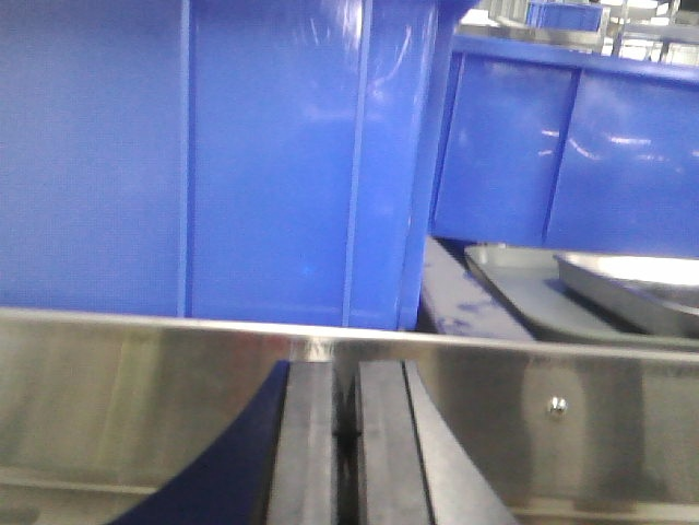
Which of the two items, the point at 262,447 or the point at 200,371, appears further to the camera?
the point at 200,371

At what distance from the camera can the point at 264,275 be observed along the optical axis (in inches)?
9.83

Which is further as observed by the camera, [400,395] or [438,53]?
[438,53]

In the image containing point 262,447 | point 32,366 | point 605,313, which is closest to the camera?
point 262,447

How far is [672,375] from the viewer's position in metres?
0.233

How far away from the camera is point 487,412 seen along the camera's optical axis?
233 millimetres

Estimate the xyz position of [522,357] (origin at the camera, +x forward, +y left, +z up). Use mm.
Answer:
(232, -80, -50)

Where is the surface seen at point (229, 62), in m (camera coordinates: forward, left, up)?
(0.229, 0.044, 0.074)

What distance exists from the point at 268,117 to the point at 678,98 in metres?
0.438

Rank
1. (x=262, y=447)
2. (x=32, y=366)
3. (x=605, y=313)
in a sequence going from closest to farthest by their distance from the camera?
(x=262, y=447), (x=32, y=366), (x=605, y=313)

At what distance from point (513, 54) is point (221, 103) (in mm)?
341

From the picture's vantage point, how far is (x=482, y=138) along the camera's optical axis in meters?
0.503

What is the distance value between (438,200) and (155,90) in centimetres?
34.4

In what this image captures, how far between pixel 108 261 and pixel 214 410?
81 mm

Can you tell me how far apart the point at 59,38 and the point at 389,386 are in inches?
8.10

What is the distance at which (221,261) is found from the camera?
0.247 m

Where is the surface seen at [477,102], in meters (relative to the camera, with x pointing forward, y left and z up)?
(0.490, -0.129, 0.124)

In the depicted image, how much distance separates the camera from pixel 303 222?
0.799 feet

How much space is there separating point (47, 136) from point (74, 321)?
0.079 meters

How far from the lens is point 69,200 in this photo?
0.240 m

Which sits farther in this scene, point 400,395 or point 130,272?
point 130,272

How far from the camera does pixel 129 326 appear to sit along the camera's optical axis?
0.230m

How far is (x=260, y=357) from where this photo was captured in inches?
9.23
